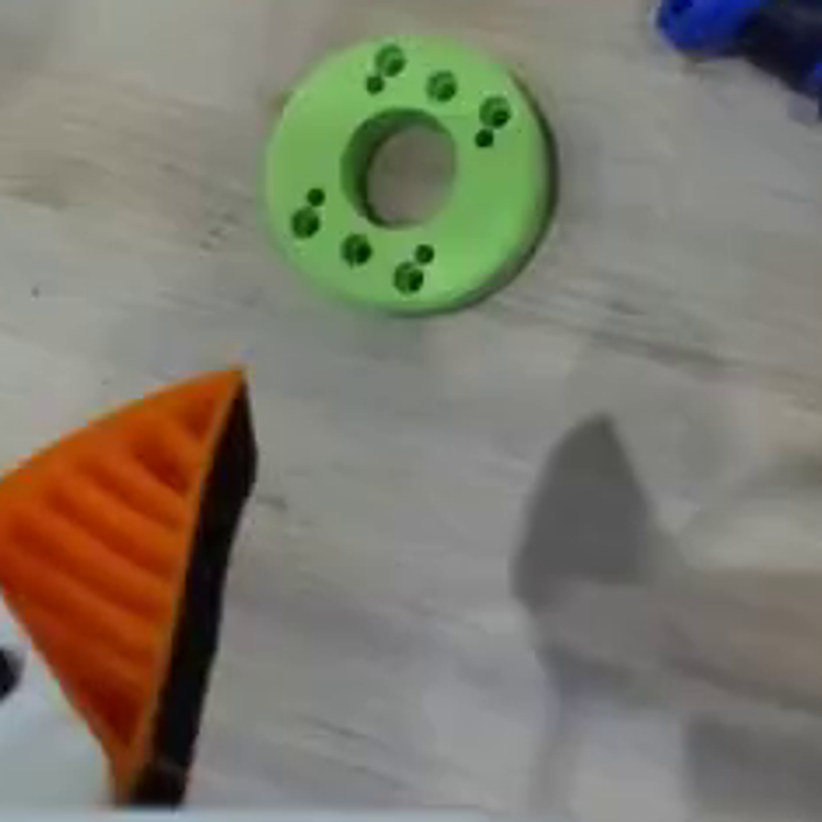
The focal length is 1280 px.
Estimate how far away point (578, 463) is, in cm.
39.9
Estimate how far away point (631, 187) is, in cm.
40.5
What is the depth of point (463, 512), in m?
0.404
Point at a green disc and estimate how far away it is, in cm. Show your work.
Location: (400, 82)
Edge pixels: (267, 174), (550, 174)
Size in pixels = 550 - 267 = 283 px
Actual size: about 9.0 cm
Distance = focal length * actual size / size in pixels = 1280 * 9.0 / 283 = 40.7 cm
